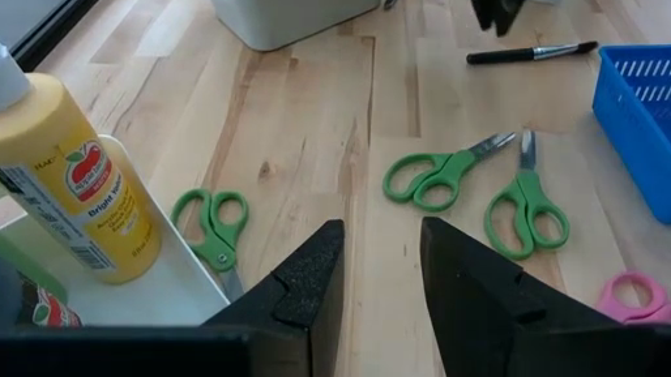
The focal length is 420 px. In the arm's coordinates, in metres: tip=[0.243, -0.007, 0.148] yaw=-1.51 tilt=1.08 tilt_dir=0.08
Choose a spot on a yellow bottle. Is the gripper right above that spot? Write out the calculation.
Yellow bottle: pixel (17, 125)
Where the gripper would land: below the image
Offset right in the image ≈ -0.152 m
Offset up in the image ≈ 0.072 m
Image right, in the arm's axes = (cos(yaw), sin(yaw)) = (cos(-1.51), sin(-1.51)) = (0.061, -0.998)
Image up, in the arm's axes = (-sin(yaw), cos(yaw)) = (0.998, 0.061)
Move = offset right × image right + offset up × image up = -0.152 × (0.061, -0.998) + 0.072 × (0.998, 0.061) = (0.063, 0.156) m
New position = tip + move = (0.243, -0.007) + (0.063, 0.156) = (0.306, 0.149) m
Distance to move = √(0.063² + 0.156²) = 0.168 m
Lined up (within 0.02 m)? 0.168 ≥ 0.02, so no
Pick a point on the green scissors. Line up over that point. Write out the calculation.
Green scissors: pixel (521, 192)
Where the gripper would land: below the image
Offset right in the image ≈ 0.116 m
Offset up in the image ≈ 0.134 m
Image right, in the arm's axes = (cos(yaw), sin(yaw)) = (cos(-1.51), sin(-1.51)) = (0.061, -0.998)
Image up, in the arm's axes = (-sin(yaw), cos(yaw)) = (0.998, 0.061)
Move = offset right × image right + offset up × image up = 0.116 × (0.061, -0.998) + 0.134 × (0.998, 0.061) = (0.141, -0.108) m
New position = tip + move = (0.243, -0.007) + (0.141, -0.108) = (0.384, -0.115) m
Distance to move = √(0.141² + (-0.108)²) = 0.178 m
Lined up before moving (within 0.02 m)? 0.178 ≥ 0.02, so no
